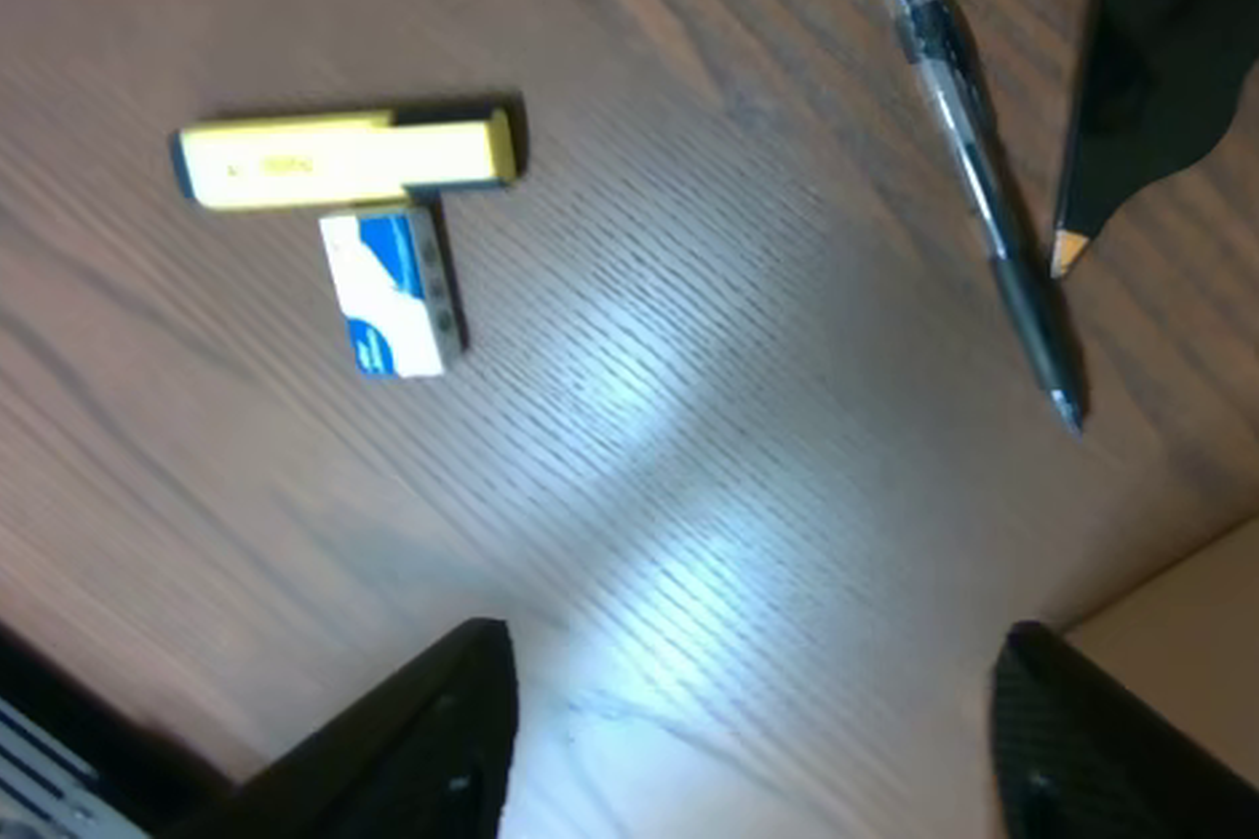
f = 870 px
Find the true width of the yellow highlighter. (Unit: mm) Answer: approx. 27 mm
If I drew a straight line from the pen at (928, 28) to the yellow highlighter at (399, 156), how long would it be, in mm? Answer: approx. 156 mm
